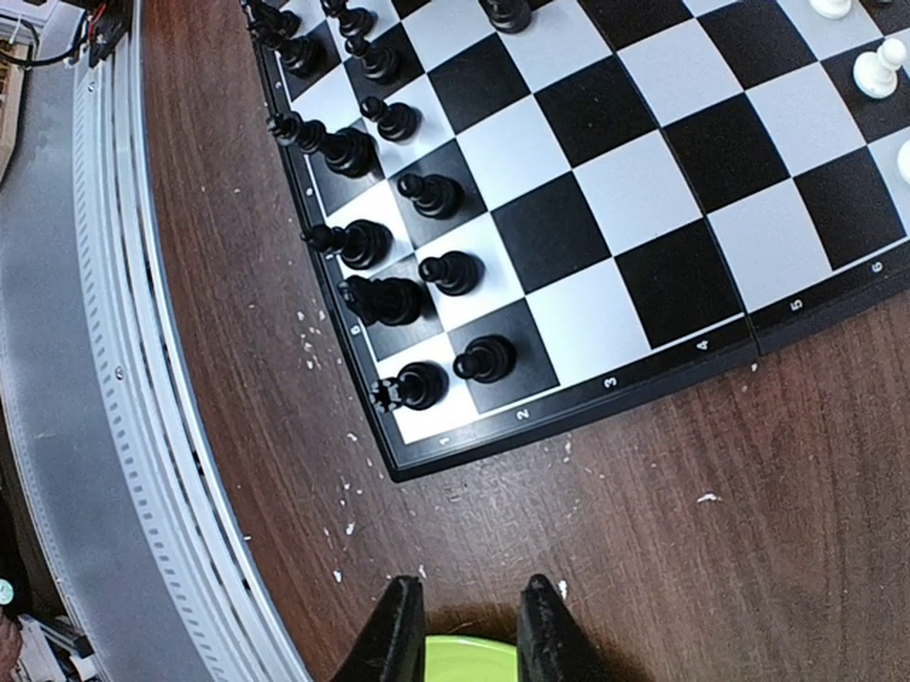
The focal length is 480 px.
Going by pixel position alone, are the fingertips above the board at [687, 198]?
No.
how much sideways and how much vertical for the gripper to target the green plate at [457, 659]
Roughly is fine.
0 cm to the left, 13 cm down.
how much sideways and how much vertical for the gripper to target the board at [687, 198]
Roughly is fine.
7 cm to the right, 7 cm up.
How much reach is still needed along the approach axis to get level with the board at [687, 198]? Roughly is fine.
Approximately 8 cm.
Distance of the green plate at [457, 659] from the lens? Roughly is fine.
Approximately 19 cm.
